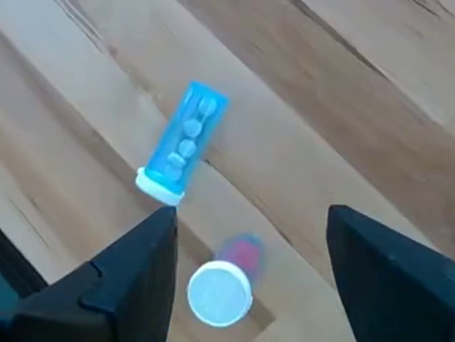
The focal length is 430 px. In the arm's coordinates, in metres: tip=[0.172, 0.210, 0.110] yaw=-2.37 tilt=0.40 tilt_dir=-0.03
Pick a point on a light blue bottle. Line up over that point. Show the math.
Light blue bottle: pixel (182, 142)
Going straight down, the gripper lands at: (305, 167)
Error right in the picture ≈ -0.066 m
Error up in the picture ≈ 0.013 m
Picture right, in the arm's axes = (cos(yaw), sin(yaw)) = (cos(-2.37), sin(-2.37)) = (-0.717, -0.697)
Picture up, in the arm's axes = (-sin(yaw), cos(yaw)) = (0.697, -0.717)
Move = error right × picture right + error up × picture up = -0.066 × (-0.717, -0.697) + 0.013 × (0.697, -0.717) = (0.056, 0.037) m
Goal = tip + move = (0.172, 0.210) + (0.056, 0.037) = (0.228, 0.247) m
Length of the move = √(0.056² + 0.037²) = 0.067 m
Lined up before the move (within 0.02 m)? 0.067 ≥ 0.02, so no
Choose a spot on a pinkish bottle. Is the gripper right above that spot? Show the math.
Pinkish bottle: pixel (225, 287)
Going straight down, the gripper lands at: (305, 167)
Error right in the picture ≈ -0.026 m
Error up in the picture ≈ -0.044 m
Picture right, in the arm's axes = (cos(yaw), sin(yaw)) = (cos(-2.37), sin(-2.37)) = (-0.717, -0.697)
Picture up, in the arm's axes = (-sin(yaw), cos(yaw)) = (0.697, -0.717)
Move = error right × picture right + error up × picture up = -0.026 × (-0.717, -0.697) + (-0.044) × (0.697, -0.717) = (-0.012, 0.050) m
Goal = tip + move = (0.172, 0.210) + (-0.012, 0.050) = (0.160, 0.260) m
Length of the move = √((-0.012)² + 0.050²) = 0.051 m
Lined up (within 0.02 m)? 0.051 ≥ 0.02, so no
